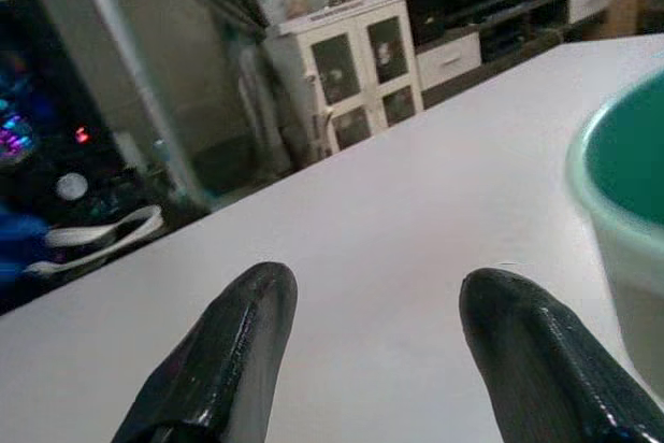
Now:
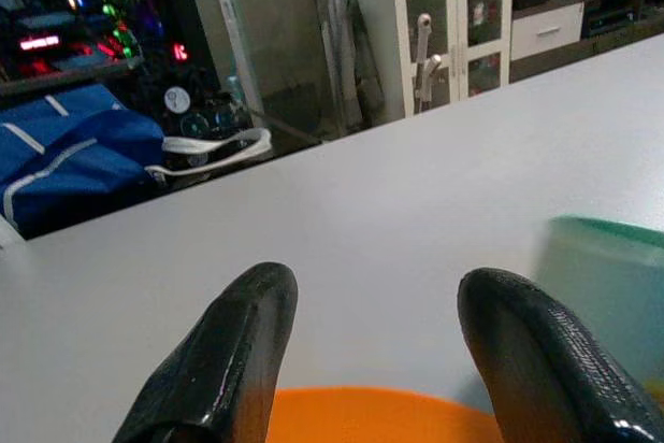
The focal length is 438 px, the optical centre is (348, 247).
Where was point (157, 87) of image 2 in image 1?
[50, 176]
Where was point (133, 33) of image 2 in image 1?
[29, 122]
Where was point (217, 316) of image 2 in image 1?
on the gripper
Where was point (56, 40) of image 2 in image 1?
out of view
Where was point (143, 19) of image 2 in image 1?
[36, 108]
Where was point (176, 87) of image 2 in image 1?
[71, 173]
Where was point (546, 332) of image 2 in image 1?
on the gripper
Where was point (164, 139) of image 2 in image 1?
[48, 233]
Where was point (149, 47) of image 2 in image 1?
[46, 134]
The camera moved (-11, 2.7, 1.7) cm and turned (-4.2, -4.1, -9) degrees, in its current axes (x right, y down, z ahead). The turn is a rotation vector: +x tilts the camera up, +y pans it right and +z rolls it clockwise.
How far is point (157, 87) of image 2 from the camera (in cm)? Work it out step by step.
Match in image 1: (50, 176)
Lens distortion: small
With the camera's turn undone = (50, 176) rotated by (4.2, 4.1, 9) degrees = (105, 104)
Parallax in x = 105 - 157 = -52 px
Pixels from centre = 105 - 348 = -243 px
Depth = (focal length × move right - pixels from centre × move ahead) / parallax = (438 × (-11) - (-243) × 1.7) / (-52) = (-4818 - (-413.1)) / (-52) = -4404.9 / (-52) = 84.7 cm
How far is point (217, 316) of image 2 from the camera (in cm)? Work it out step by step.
Match in image 1: it moves with the camera, so can't triangulate
Depth ≈ 7.4 cm
